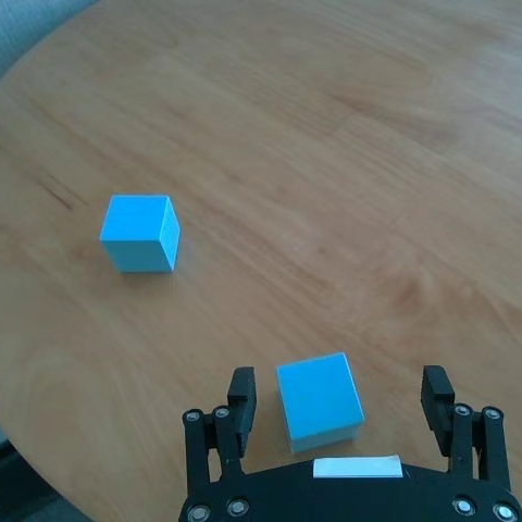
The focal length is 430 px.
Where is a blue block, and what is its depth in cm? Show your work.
Position in the image: (321, 401)
Edges: (312, 359), (330, 442)
Span in pixels = √((330 - 312)² + (442 - 359)²) = 85 px
Real span ≈ 3.5 cm
Distance from the camera = focal length × real span / span in pixels = 430 × 3.5 / 85 = 17.7 cm
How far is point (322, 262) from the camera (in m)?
0.243
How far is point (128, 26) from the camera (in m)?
0.374
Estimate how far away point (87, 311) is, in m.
0.221
